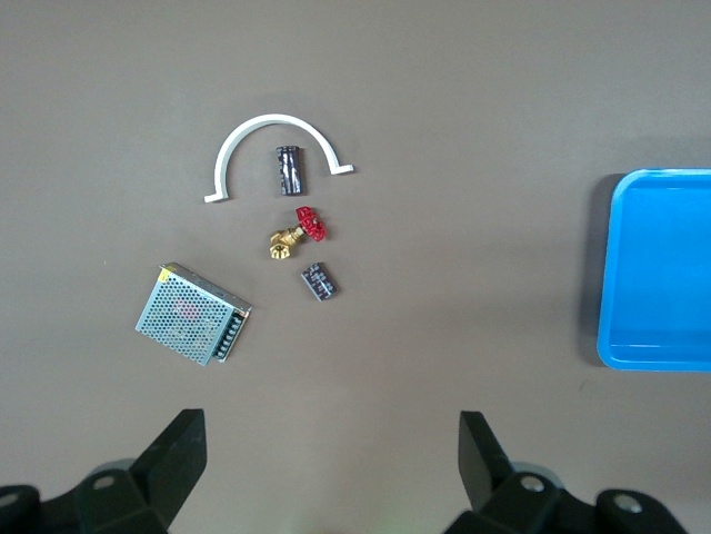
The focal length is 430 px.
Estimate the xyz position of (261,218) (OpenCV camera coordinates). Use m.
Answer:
(-0.134, -0.073, 0.593)

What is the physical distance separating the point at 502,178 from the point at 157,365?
56.1cm

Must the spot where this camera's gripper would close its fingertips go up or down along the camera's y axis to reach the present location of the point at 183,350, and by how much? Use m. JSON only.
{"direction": "down", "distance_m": 0.049}

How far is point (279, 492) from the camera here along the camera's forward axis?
66.6 centimetres

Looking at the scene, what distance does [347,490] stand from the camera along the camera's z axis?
0.660 m

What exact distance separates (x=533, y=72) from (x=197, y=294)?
0.525 meters

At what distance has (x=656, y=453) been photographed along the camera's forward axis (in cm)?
62.5

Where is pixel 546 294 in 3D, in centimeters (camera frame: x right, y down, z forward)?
(25.8, 3.1, 59.4)

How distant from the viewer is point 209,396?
2.111 feet

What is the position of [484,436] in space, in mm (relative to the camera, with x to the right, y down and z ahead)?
(38, 50, 129)

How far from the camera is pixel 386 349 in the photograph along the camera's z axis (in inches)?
24.32

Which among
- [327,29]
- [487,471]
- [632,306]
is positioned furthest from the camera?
[632,306]

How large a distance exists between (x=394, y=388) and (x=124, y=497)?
553 millimetres

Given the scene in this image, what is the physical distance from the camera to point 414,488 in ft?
2.146

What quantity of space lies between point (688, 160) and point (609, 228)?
0.142 metres

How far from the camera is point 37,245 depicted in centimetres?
61.2

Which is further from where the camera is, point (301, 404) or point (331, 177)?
point (301, 404)

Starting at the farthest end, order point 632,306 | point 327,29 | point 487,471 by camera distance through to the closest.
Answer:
point 632,306
point 327,29
point 487,471

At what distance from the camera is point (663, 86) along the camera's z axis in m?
0.540

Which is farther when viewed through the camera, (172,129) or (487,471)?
(172,129)

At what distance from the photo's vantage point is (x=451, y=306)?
0.602 meters

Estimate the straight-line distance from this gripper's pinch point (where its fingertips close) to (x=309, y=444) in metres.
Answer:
0.528

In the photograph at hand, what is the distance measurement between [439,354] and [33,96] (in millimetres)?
658

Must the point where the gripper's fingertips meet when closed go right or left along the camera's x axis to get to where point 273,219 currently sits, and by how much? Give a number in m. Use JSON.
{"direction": "left", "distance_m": 0.107}

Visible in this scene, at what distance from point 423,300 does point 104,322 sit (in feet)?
1.530

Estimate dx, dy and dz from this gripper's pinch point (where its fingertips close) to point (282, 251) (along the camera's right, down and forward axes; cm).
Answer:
(-9.0, -8.8, 40.3)
